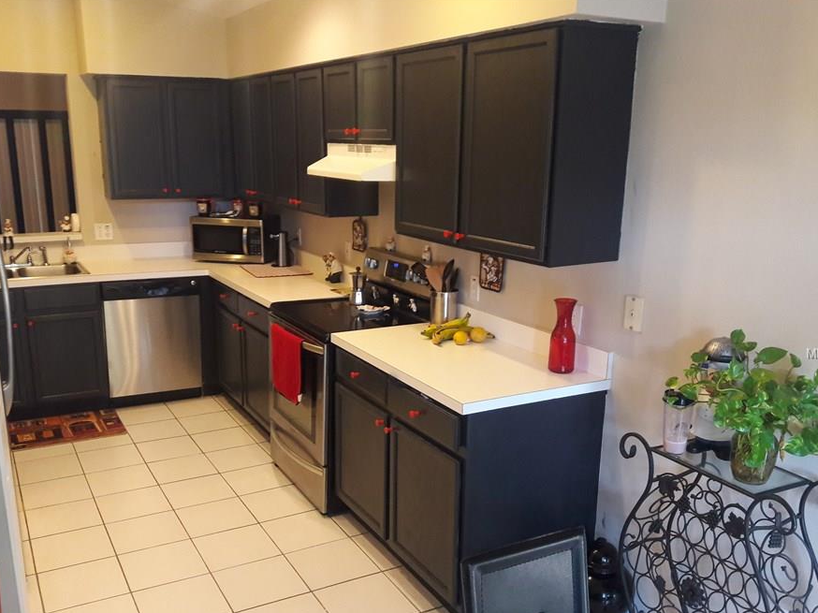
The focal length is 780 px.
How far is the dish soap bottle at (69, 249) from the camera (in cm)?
520.6
